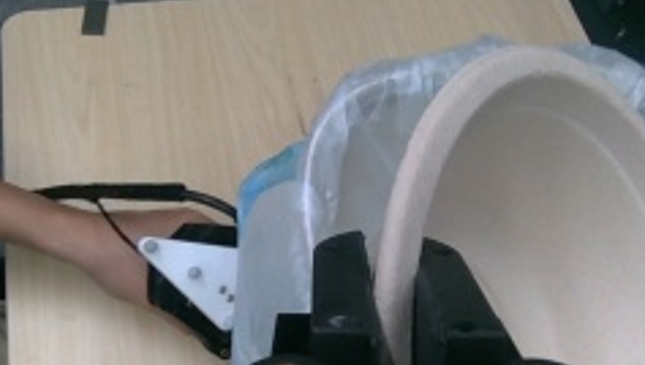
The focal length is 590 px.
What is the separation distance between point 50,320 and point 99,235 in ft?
0.340

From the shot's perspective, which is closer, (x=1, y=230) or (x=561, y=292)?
(x=561, y=292)

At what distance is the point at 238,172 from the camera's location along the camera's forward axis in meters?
0.528

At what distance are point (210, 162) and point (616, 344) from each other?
0.402 m

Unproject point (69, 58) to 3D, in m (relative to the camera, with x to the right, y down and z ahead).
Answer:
(-0.237, -0.115, 0.564)

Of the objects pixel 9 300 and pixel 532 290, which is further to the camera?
pixel 9 300

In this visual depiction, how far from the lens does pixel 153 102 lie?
0.553m

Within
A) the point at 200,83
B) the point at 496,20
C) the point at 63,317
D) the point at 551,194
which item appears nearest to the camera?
the point at 551,194

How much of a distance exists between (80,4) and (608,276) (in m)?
1.476

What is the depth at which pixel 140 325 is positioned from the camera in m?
0.451

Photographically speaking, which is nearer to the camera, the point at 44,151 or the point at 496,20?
the point at 44,151

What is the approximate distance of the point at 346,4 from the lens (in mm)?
645

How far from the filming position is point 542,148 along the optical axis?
0.186 meters

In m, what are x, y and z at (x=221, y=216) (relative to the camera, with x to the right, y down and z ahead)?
(-0.082, 0.028, 0.482)

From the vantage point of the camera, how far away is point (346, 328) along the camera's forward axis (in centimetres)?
7.6

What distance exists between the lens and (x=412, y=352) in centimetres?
8.9

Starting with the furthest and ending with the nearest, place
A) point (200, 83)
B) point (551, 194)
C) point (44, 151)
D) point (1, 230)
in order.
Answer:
point (200, 83), point (44, 151), point (1, 230), point (551, 194)

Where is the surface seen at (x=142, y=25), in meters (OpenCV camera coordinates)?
(-0.176, -0.152, 0.594)

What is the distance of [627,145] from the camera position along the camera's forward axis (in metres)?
0.188

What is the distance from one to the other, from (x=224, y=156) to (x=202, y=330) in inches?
7.82

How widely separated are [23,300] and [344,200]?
30.3 cm

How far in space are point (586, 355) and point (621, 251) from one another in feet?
0.116

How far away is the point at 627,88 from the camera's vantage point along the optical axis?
11.91 inches
